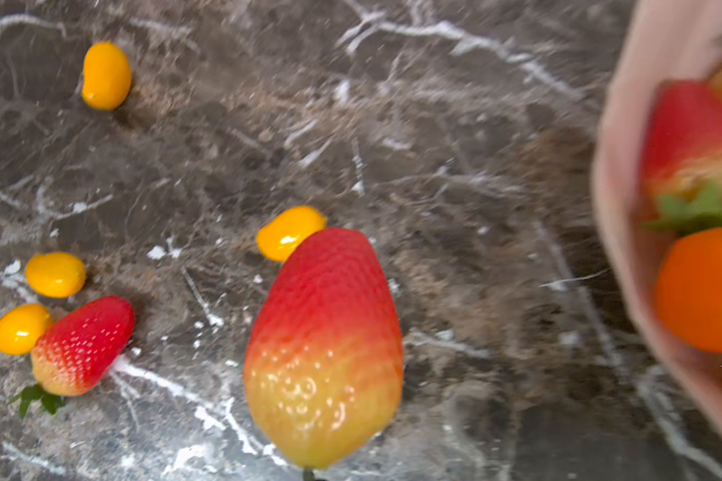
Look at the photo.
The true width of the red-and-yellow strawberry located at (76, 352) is 4 centimetres.
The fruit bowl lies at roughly 15 centimetres from the camera.
